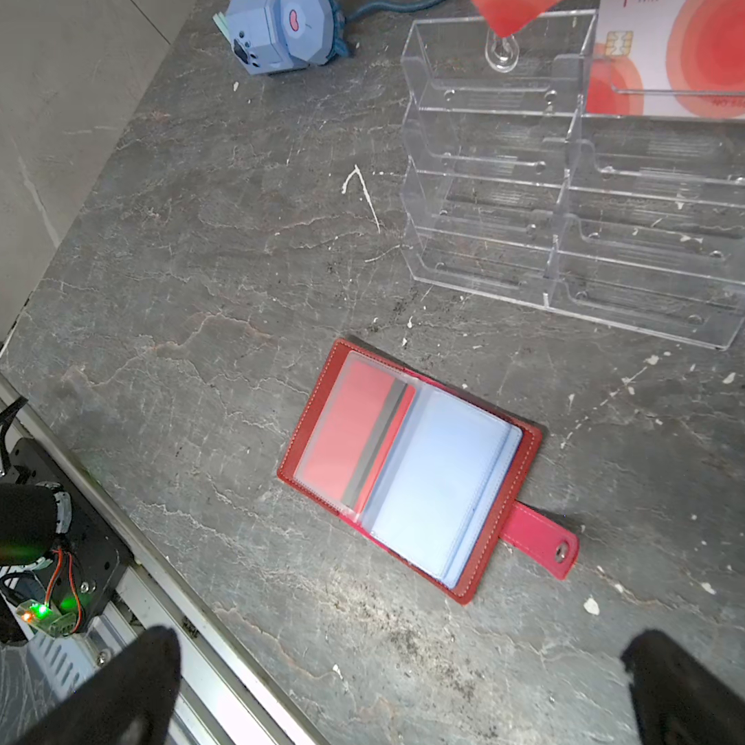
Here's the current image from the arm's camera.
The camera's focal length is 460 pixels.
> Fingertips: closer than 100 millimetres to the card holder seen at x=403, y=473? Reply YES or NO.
NO
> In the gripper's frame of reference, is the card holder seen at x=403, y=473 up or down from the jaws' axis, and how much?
down: 92 millimetres
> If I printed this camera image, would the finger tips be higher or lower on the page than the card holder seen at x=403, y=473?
lower
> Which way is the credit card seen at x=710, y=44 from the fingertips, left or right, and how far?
right: 134 millimetres
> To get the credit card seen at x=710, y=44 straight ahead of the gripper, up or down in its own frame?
up
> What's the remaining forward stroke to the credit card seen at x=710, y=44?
about 176 millimetres
